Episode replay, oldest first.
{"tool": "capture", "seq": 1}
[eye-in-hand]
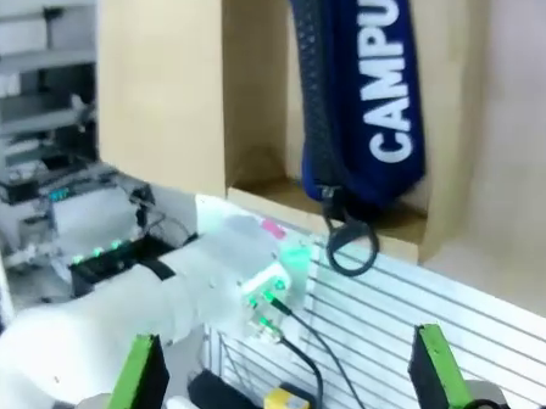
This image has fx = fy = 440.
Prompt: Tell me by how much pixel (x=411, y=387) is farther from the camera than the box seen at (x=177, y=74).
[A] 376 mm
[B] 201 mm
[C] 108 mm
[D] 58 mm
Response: [B] 201 mm

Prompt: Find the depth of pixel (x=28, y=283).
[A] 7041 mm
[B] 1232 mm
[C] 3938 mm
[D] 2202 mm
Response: [D] 2202 mm

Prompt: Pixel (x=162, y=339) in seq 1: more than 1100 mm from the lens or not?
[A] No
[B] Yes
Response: [A] No

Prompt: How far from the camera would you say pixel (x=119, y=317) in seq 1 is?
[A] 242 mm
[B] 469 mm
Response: [B] 469 mm

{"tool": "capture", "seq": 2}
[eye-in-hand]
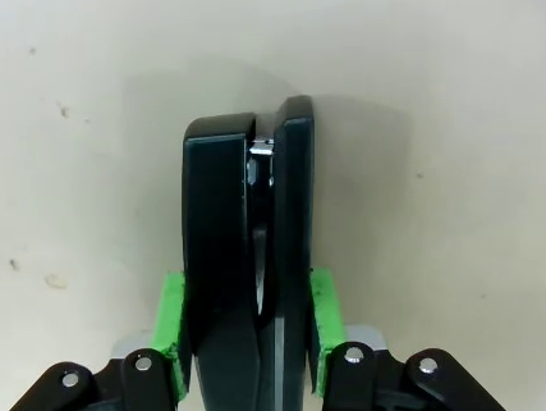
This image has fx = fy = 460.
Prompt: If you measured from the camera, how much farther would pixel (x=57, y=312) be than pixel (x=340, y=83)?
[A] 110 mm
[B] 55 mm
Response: [B] 55 mm

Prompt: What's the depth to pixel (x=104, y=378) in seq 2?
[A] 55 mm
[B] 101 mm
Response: [B] 101 mm

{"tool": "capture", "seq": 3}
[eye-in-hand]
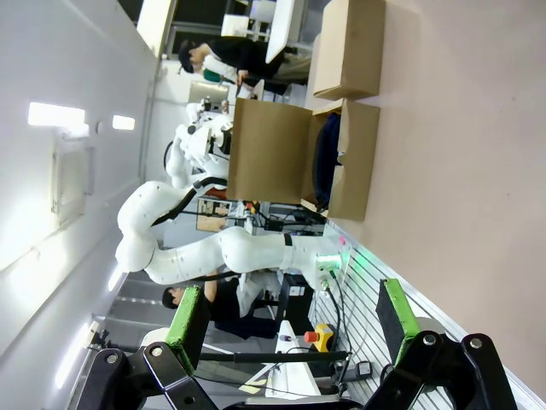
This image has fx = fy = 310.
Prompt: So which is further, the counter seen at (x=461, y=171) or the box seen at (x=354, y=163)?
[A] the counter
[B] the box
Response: [B] the box

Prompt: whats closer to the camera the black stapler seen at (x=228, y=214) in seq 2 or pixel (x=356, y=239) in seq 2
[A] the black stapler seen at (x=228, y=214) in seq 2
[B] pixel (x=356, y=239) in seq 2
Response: [A] the black stapler seen at (x=228, y=214) in seq 2

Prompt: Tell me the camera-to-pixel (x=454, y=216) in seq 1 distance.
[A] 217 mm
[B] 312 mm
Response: [B] 312 mm

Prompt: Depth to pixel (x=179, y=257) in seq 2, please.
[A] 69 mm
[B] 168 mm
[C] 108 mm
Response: [B] 168 mm

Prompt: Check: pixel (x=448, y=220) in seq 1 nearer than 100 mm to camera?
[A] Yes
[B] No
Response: [B] No

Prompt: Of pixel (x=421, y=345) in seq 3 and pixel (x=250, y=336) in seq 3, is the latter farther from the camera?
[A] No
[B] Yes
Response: [B] Yes

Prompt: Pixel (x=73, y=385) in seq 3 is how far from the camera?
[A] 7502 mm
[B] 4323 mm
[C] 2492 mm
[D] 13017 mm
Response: [C] 2492 mm

